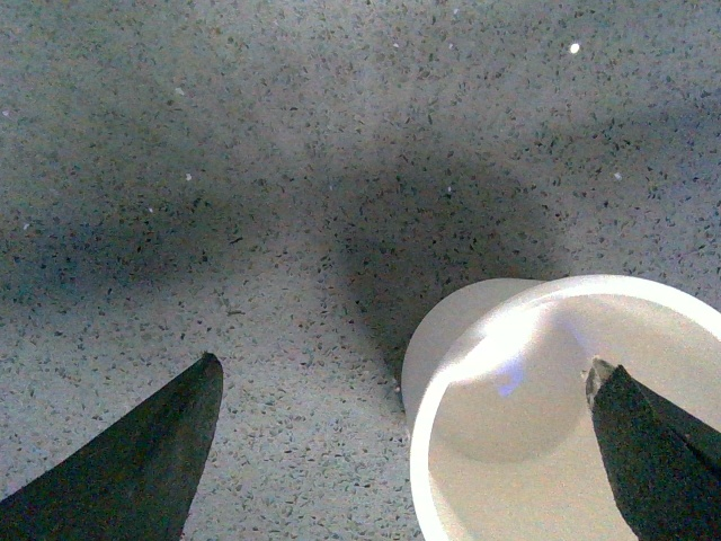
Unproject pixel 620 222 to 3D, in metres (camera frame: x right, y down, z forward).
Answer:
(0.112, -0.024, 0.193)

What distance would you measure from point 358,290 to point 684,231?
0.143 meters

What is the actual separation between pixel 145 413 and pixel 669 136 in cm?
22.3

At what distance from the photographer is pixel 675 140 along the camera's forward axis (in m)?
0.193

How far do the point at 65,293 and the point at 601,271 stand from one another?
0.757ft

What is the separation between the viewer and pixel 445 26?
0.638ft

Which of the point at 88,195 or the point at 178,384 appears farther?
the point at 88,195

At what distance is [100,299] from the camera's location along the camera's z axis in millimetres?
191

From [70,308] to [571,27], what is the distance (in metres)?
0.248

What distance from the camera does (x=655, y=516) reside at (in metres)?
0.081

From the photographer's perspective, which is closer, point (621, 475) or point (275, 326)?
point (621, 475)

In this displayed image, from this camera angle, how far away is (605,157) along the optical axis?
0.631ft

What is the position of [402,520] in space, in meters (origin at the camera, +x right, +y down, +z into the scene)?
(0.018, 0.104, 0.192)

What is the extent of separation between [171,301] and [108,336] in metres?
0.031

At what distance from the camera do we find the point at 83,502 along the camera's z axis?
0.060m

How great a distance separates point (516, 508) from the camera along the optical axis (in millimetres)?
162

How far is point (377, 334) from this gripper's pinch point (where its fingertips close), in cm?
9.0

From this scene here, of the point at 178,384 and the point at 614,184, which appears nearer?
the point at 178,384

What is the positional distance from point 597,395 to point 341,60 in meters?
0.165

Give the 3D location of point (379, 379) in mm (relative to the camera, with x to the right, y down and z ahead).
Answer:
(8, 44, 192)

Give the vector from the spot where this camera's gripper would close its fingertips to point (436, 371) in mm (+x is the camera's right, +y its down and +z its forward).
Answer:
(10, 2, 9)

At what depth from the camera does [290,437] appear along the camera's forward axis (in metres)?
0.192

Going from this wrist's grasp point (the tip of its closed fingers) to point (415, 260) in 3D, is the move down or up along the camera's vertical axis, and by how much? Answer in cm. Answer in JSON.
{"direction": "up", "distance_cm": 2.8}

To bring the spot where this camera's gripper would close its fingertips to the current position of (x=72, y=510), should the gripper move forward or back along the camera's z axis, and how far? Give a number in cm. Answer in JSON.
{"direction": "back", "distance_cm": 4.3}

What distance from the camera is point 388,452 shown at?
191mm
